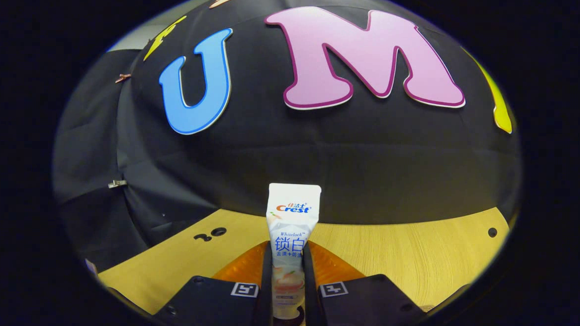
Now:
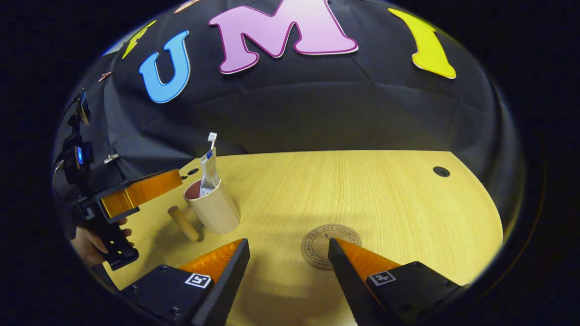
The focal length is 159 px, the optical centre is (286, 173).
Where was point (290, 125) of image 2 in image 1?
[371, 197]
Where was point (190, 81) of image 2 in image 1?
[228, 110]
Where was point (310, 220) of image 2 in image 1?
hidden
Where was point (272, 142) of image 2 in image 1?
[337, 213]
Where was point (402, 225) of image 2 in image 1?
out of view
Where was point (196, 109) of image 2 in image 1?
[233, 153]
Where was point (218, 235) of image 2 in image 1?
out of view
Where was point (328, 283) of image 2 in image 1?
out of view
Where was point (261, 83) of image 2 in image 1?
[350, 135]
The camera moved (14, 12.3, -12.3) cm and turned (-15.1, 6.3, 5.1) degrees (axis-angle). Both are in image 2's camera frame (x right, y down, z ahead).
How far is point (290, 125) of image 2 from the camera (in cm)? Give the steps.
Same point in image 1: (371, 197)
Lens distortion: too large to triangulate
Depth: about 45.8 cm
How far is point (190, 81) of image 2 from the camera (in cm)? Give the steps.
Same point in image 1: (228, 110)
Lens distortion: too large to triangulate
Depth: about 36.4 cm
